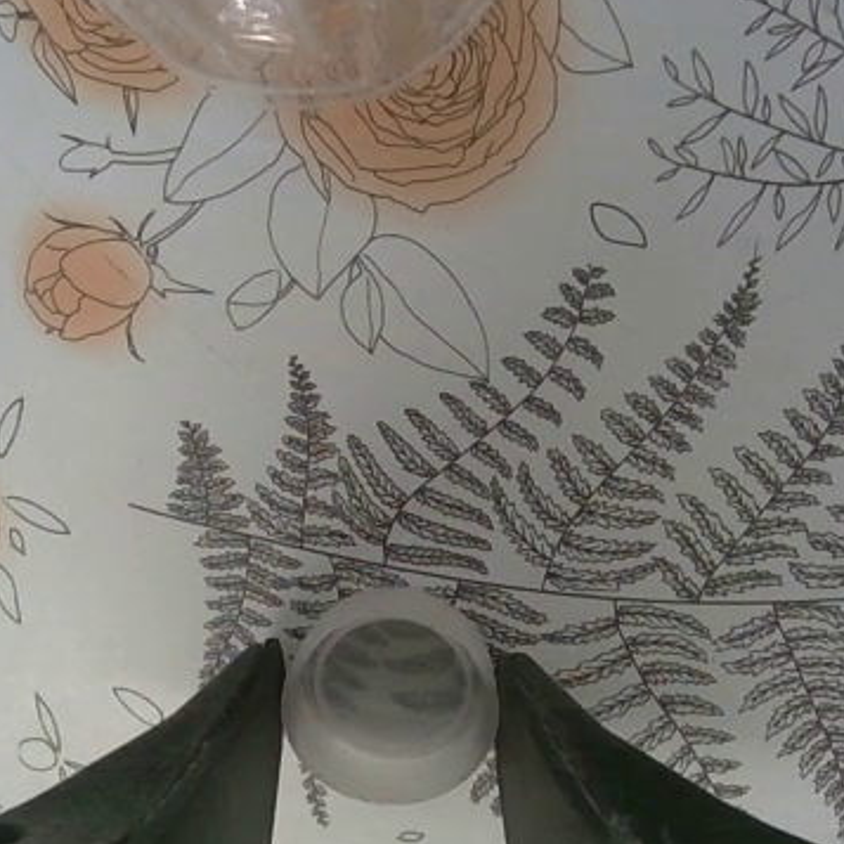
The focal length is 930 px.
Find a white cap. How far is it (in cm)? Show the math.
Position in the image: (388, 700)
Edges: (391, 589), (391, 802)
Size in pixels = 802 - 589 = 213 px
True size ~ 3.4 cm
Depth = focal length * true size / size in pixels = 930 * 3.4 / 213 = 14.8 cm
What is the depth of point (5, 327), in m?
0.139
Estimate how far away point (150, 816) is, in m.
0.080
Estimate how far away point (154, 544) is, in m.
0.148
